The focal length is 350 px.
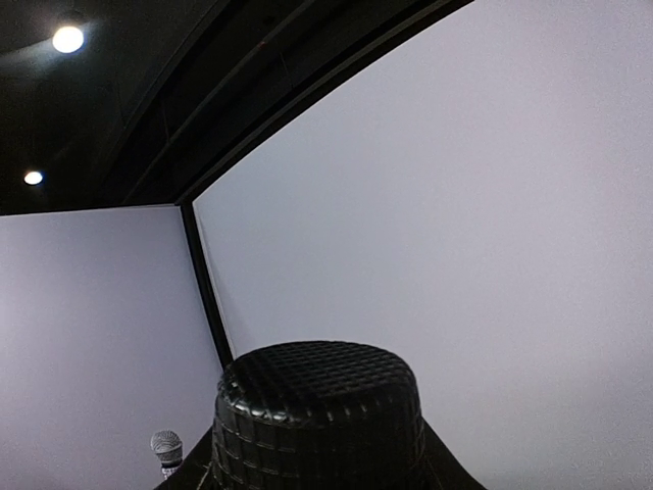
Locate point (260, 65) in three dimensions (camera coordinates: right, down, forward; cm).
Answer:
(-49.5, -158.2, 277.4)

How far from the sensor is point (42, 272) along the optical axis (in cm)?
65.6

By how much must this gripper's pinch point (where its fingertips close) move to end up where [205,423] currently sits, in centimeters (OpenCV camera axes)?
(-30.8, 43.6, 75.5)

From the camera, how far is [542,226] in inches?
16.88

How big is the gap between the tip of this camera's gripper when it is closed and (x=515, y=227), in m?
0.470

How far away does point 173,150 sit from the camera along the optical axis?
3.533m

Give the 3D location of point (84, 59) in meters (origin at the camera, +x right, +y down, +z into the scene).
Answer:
(-1.687, -1.348, 1.897)

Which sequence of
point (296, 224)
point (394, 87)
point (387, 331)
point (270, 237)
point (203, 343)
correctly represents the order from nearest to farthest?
point (394, 87) → point (387, 331) → point (296, 224) → point (270, 237) → point (203, 343)

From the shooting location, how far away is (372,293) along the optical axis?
2.069 ft

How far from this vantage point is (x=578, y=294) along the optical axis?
1.312 ft

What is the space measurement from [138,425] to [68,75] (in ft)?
8.369

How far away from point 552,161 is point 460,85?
0.186 metres

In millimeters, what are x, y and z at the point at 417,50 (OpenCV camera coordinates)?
(172, -333, 516)

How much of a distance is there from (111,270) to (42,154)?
2.877 metres

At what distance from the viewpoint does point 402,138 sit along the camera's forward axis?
1.836ft

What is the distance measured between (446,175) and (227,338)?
29.39 inches

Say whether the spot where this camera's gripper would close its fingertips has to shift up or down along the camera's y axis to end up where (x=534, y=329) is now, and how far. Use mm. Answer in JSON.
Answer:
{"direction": "down", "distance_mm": 73}

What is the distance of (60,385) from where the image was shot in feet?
1.999

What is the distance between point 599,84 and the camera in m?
0.340

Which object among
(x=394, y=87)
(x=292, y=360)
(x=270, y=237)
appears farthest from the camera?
(x=270, y=237)

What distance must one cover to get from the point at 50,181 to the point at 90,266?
3207mm

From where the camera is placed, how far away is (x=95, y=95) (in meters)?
2.265

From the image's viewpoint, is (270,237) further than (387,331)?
Yes

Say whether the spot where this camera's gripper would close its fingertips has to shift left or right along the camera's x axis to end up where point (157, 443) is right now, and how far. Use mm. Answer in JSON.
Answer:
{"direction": "left", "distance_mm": 243}

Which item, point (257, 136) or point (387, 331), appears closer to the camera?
point (387, 331)

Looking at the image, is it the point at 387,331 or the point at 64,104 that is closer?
the point at 387,331

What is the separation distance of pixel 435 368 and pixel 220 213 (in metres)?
0.657
